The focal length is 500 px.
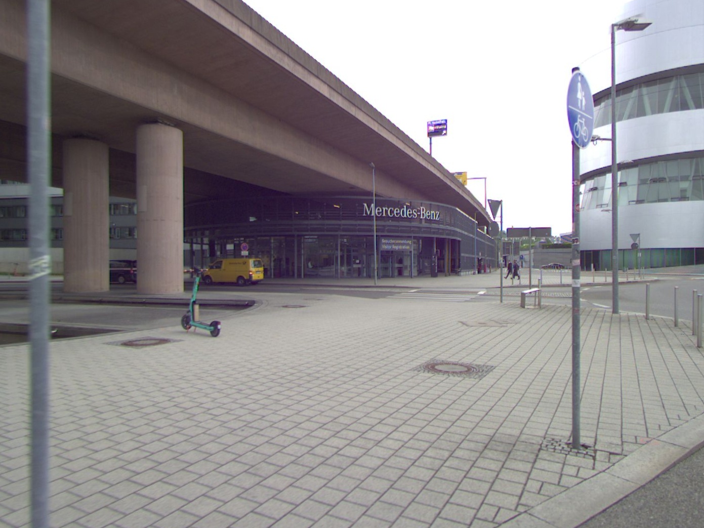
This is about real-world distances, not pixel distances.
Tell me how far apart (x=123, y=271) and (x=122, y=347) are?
34.6 metres

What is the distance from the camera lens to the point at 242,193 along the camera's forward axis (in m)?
52.8

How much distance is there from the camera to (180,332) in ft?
31.2

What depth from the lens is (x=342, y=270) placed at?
48.8m

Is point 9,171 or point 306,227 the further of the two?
point 306,227

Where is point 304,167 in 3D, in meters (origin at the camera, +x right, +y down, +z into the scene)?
(-3.29, -6.42, 34.84)

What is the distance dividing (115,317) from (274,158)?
20999mm

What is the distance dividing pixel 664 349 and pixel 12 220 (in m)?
91.7

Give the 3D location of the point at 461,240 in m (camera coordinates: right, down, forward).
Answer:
(12.51, -2.54, 57.07)

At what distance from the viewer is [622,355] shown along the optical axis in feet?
25.8

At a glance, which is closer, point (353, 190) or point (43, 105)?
point (43, 105)

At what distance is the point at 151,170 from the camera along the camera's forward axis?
22.1m

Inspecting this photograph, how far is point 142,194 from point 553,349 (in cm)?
1920

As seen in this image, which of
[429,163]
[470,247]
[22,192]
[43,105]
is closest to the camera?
[43,105]

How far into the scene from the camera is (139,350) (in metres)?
7.71

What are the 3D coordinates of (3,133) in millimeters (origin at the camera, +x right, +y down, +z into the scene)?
(-21033, -7588, 30561)

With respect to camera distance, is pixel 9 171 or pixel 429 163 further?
pixel 429 163

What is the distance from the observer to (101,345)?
7977 mm

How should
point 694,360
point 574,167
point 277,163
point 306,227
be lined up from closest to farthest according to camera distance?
point 574,167, point 694,360, point 277,163, point 306,227

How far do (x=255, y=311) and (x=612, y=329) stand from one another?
8.75 meters

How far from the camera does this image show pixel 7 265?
52446 millimetres

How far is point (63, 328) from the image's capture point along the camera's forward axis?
10954mm

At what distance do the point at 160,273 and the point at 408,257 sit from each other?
34390mm
